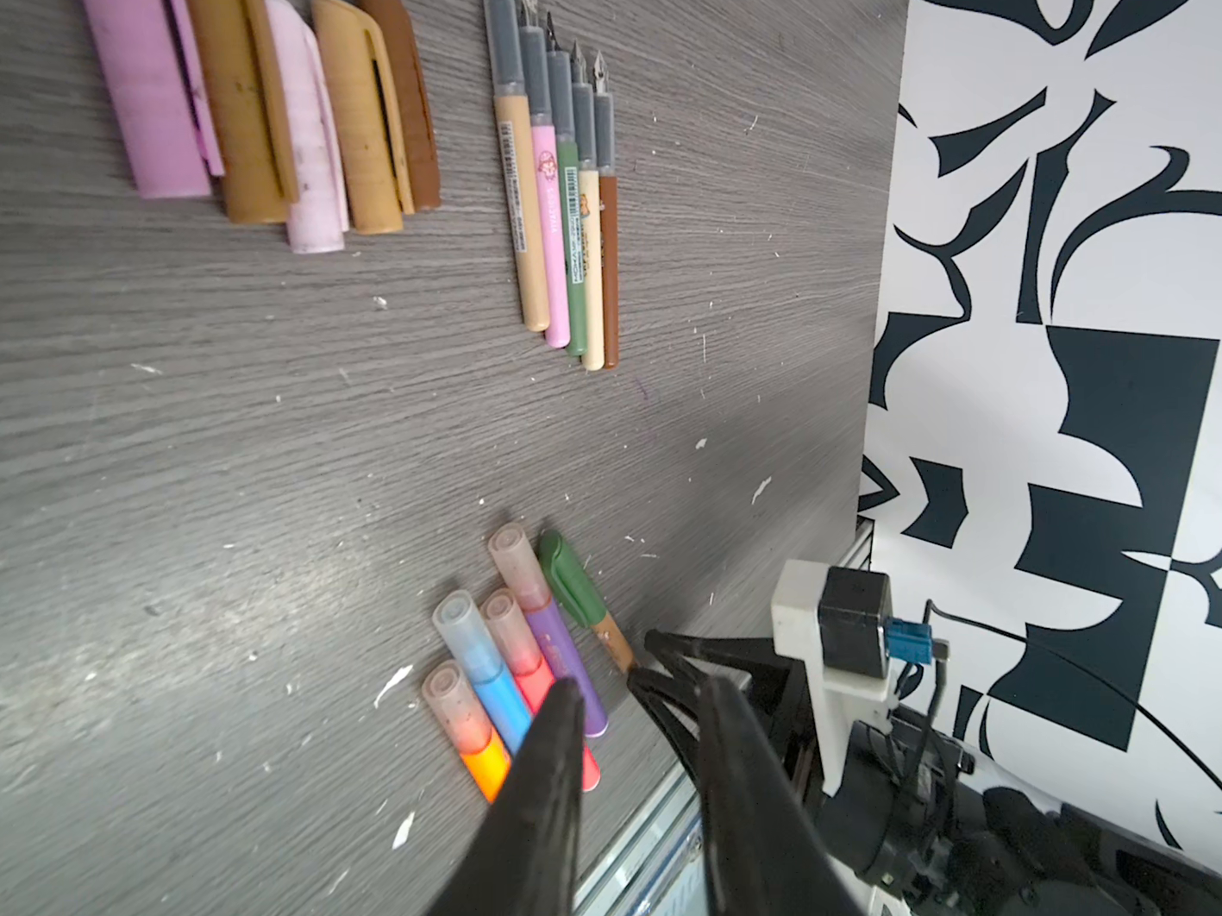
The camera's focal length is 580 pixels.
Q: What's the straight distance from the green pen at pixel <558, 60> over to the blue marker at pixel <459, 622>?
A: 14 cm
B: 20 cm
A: B
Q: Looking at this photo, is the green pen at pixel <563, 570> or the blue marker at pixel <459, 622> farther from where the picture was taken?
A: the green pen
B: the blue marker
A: A
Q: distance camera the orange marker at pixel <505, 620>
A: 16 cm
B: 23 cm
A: B
